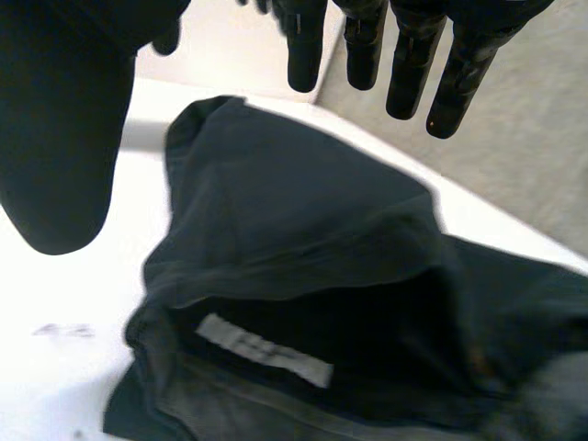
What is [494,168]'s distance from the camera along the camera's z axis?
25.20 inches

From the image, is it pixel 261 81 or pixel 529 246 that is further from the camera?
pixel 261 81

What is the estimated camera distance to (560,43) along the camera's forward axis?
0.554 meters

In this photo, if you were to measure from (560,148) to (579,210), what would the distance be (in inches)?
4.01

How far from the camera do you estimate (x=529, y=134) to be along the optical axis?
23.44 inches

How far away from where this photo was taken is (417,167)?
70.6cm

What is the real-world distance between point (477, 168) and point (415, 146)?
13.3cm

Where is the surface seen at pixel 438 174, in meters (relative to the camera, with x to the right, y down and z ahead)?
(0.290, -0.085, 0.709)

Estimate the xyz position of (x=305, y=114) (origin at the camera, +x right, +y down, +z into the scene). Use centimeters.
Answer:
(3.2, -22.6, 79.5)

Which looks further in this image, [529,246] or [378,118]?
[378,118]

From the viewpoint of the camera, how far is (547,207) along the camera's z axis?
0.587 metres

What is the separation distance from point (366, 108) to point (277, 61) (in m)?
0.226

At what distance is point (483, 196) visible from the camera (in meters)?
0.656

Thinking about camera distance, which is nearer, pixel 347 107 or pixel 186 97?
pixel 186 97

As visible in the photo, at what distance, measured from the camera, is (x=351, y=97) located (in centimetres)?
85.4

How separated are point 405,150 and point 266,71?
1.126 ft

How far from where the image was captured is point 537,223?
0.598 m

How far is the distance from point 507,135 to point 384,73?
0.956ft

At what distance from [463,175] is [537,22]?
10.40 inches

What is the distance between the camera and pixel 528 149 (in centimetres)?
59.8

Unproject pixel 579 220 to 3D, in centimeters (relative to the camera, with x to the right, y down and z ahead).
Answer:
(44.9, 0.5, 55.7)
